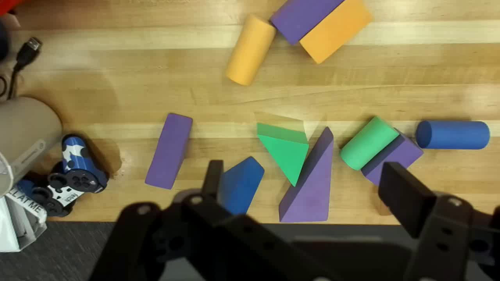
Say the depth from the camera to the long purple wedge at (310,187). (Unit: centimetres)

About 41.9 centimetres from the camera.

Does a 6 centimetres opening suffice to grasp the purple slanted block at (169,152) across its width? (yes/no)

yes

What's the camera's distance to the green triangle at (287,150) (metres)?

Close to 0.393 metres.

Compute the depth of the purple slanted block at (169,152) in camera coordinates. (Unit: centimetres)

Its depth is about 39.5 centimetres.

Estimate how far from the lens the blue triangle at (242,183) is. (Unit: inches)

16.2 inches.

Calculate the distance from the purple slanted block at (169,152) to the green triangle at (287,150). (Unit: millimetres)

It's about 162 millimetres.

